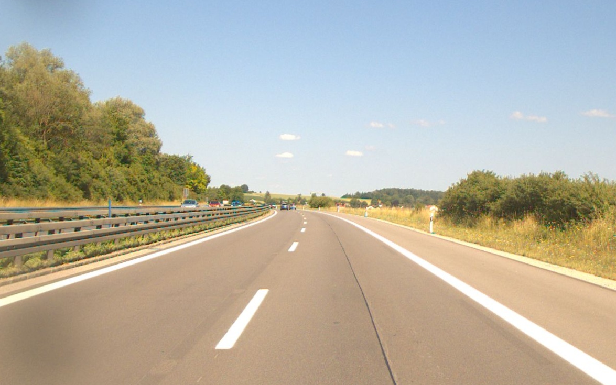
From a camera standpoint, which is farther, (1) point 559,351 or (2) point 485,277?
(2) point 485,277

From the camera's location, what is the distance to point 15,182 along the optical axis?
6963 centimetres

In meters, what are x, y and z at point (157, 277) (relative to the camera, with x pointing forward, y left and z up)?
(16.87, 2.96, -1.60)

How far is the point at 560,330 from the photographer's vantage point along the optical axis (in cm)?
1031

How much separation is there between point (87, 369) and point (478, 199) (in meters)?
42.4

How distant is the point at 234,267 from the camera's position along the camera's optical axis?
19413 millimetres

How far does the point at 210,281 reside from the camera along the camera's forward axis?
16205 millimetres

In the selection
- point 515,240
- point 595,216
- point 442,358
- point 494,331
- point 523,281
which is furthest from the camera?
point 515,240

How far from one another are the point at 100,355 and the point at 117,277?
8070mm

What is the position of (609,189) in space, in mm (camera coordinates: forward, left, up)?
(31191, -11298, 97)

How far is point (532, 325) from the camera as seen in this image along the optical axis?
1067 centimetres

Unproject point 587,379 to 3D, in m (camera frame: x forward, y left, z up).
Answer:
(7.37, -2.47, -1.58)

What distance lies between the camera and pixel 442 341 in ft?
30.8

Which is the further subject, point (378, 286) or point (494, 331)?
point (378, 286)

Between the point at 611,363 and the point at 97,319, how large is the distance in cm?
627

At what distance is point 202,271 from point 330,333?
899 centimetres

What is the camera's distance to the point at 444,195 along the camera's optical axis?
64.1 metres

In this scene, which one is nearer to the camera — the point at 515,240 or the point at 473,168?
the point at 515,240

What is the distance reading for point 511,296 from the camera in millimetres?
13942

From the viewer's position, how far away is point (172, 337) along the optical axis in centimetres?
954

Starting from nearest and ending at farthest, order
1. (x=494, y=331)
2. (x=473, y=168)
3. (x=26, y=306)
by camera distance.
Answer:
1. (x=494, y=331)
2. (x=26, y=306)
3. (x=473, y=168)

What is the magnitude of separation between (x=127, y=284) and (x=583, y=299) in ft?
26.1

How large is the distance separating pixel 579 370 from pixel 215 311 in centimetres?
560
